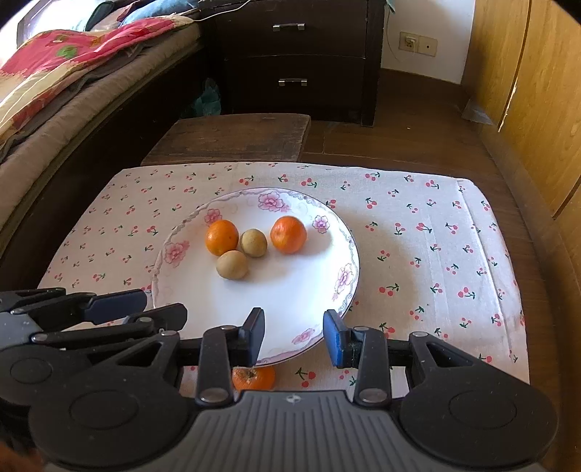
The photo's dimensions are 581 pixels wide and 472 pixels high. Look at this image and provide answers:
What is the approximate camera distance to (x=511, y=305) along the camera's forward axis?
20.5 centimetres

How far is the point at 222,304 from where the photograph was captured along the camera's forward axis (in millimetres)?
236

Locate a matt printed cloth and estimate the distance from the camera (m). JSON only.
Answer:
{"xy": [436, 232], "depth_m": 0.268}

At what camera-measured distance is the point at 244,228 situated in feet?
0.924

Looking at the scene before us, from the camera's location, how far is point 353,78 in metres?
0.714

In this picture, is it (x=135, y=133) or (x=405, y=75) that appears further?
(x=405, y=75)

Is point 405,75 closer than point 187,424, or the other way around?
point 187,424

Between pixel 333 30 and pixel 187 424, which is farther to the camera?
pixel 333 30

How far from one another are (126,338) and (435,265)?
0.265 m

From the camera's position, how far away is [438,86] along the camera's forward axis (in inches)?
37.05

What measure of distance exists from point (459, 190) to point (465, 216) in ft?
0.155

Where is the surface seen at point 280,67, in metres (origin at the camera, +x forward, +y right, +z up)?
(0.713, -0.038, 0.587)

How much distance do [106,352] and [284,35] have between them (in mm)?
875

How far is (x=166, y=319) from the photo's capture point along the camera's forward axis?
0.494 feet

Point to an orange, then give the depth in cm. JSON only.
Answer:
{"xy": [253, 378], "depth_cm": 18.2}

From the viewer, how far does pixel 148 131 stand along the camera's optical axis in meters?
0.526

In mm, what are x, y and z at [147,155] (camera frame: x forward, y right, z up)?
(411, -258, 172)

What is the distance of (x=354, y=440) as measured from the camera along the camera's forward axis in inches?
1.68

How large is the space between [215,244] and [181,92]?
2.036ft
